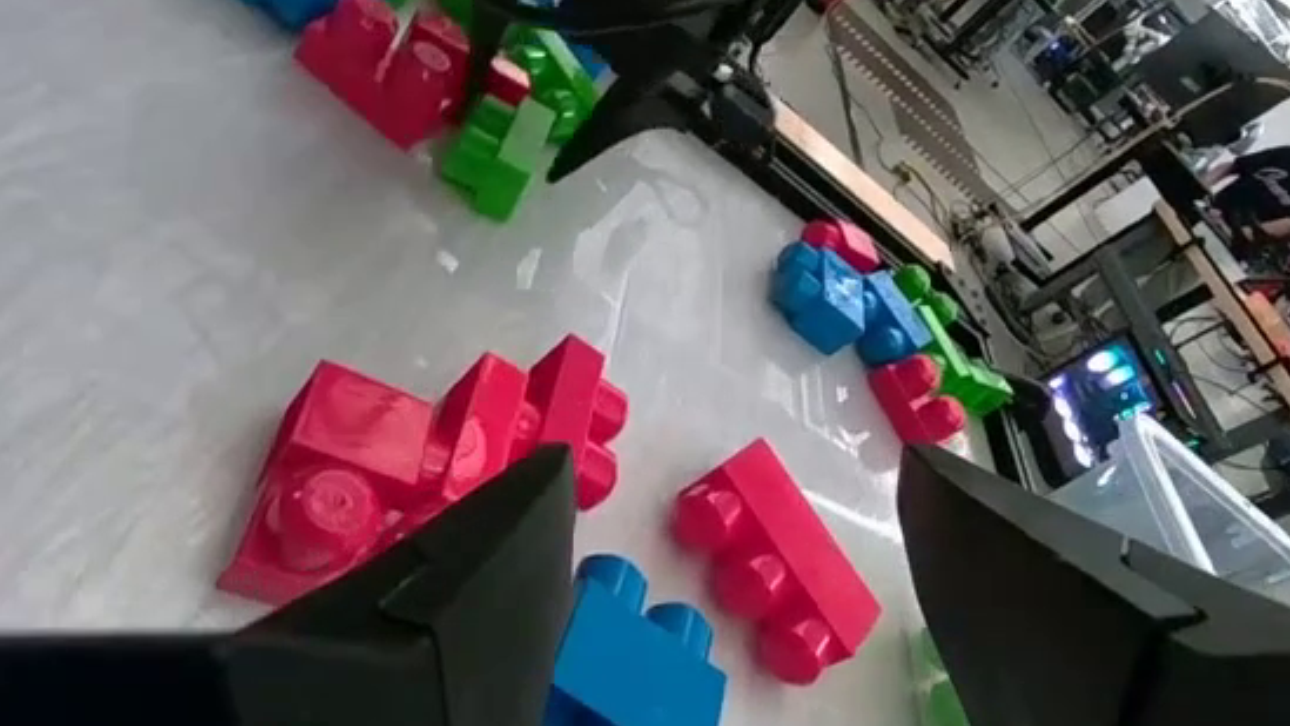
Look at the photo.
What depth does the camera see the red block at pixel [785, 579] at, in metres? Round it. 0.32m or so.
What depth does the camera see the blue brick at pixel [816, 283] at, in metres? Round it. 0.49m or so.
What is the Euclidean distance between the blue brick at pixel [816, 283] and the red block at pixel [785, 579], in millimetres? ~230mm
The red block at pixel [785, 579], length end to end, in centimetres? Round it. About 9cm.
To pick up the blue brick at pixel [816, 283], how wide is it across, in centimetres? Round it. Just about 7cm.
